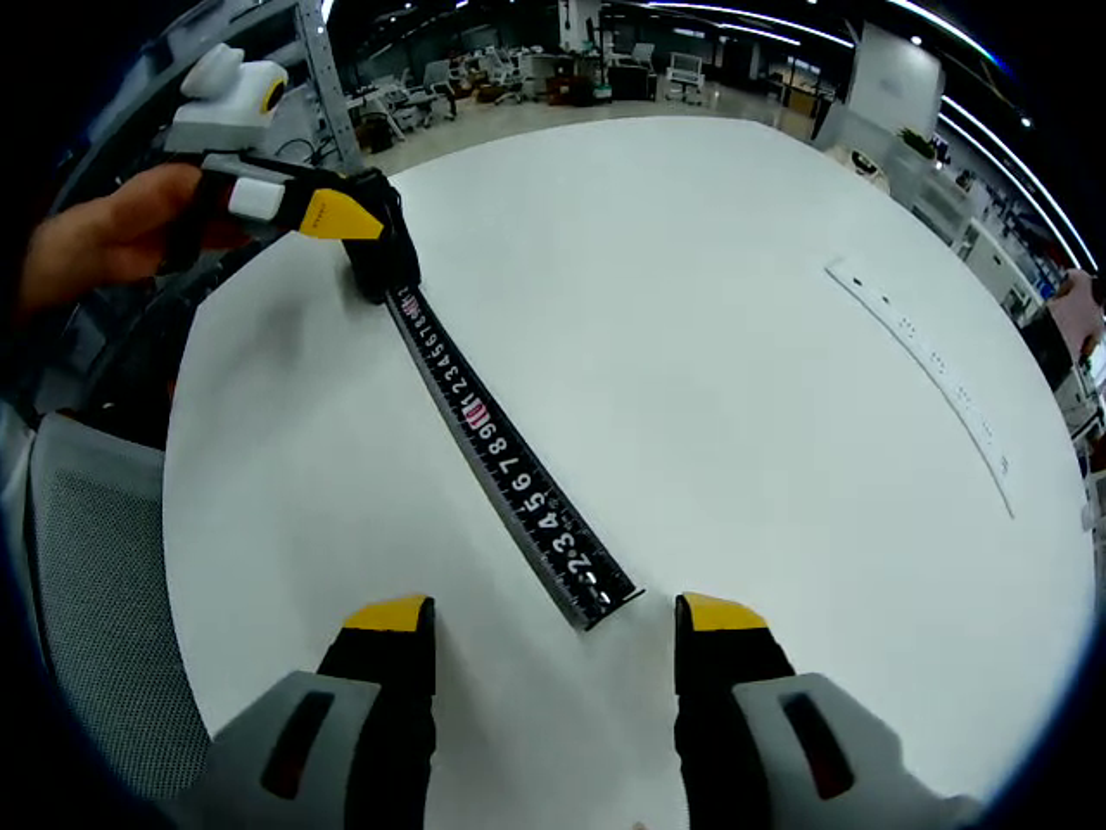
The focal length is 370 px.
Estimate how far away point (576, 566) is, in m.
0.133
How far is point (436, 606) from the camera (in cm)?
13.5
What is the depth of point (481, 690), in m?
0.117
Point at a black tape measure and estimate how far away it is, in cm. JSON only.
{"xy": [565, 554], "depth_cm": 13.6}
